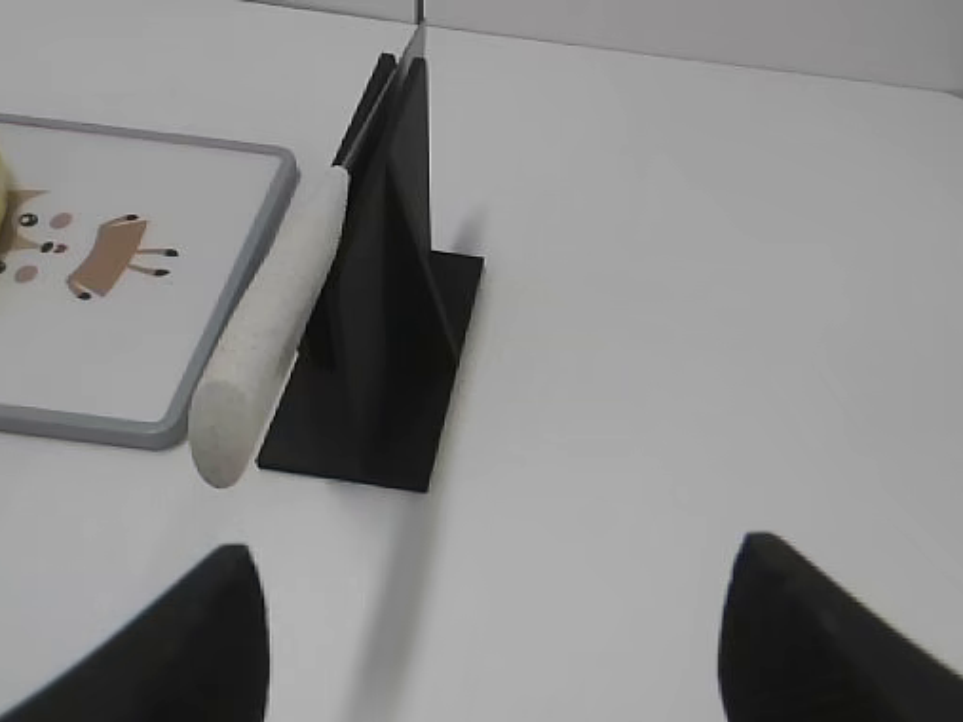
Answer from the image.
For a two-finger grasp, how wide is the handle at x=244, y=380 (centimetres)?
Answer: 2.0 cm
Based on this photo, what's the distance between the cutting board at x=137, y=232 and the handle at x=244, y=380?
Options: 16.2 cm | 29.5 cm
Answer: 29.5 cm
